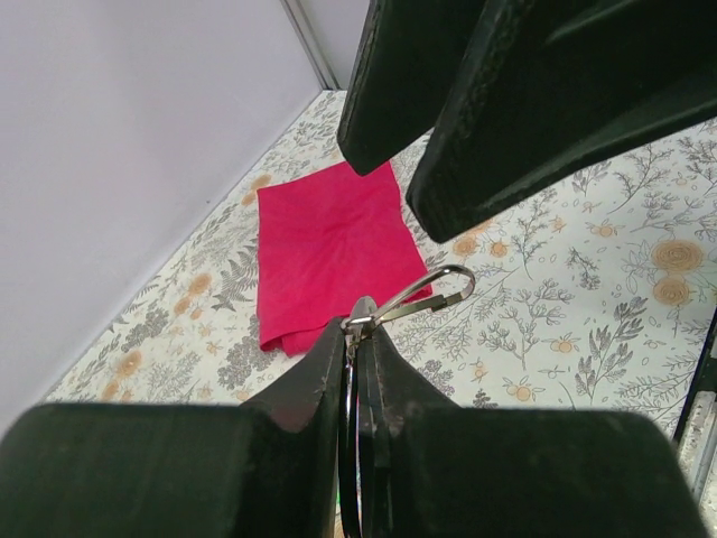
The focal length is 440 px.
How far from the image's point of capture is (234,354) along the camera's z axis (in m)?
0.54

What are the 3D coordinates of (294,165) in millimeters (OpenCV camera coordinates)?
(-116, -189, 752)

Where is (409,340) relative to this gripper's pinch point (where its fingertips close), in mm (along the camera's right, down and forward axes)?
(54, 50, 308)

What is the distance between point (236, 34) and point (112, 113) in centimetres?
25.8

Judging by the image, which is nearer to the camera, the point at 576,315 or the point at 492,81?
the point at 492,81

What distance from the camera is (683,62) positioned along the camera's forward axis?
76 mm

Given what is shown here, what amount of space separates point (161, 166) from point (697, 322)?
0.73 metres

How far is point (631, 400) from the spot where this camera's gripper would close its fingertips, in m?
0.31

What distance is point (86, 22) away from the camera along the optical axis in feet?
1.91

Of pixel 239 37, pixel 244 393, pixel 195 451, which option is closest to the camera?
pixel 195 451

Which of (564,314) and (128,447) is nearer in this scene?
(128,447)

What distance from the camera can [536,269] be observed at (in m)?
0.45

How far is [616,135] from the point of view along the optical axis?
78 mm

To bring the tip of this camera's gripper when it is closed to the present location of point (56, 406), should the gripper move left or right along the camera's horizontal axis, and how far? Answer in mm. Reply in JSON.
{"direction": "left", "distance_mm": 20}

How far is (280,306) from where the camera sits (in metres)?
0.53

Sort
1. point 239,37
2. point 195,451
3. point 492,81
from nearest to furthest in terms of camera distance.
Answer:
point 195,451 → point 492,81 → point 239,37

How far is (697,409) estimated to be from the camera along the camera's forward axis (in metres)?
0.33

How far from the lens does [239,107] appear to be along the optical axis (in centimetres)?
78.4

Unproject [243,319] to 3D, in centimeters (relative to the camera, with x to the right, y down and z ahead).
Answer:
(-15.4, 5.9, 57.1)

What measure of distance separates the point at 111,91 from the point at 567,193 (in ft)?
2.08

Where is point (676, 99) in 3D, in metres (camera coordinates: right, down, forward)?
(0.056, -0.031, 0.076)

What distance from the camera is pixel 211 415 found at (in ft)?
0.11

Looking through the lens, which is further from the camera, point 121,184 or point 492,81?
point 121,184

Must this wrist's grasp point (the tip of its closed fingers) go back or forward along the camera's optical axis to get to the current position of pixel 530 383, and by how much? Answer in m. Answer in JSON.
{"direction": "forward", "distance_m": 0.234}

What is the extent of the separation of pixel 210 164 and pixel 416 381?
76.9cm

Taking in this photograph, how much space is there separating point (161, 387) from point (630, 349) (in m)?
0.53

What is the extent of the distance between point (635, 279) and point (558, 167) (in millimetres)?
390
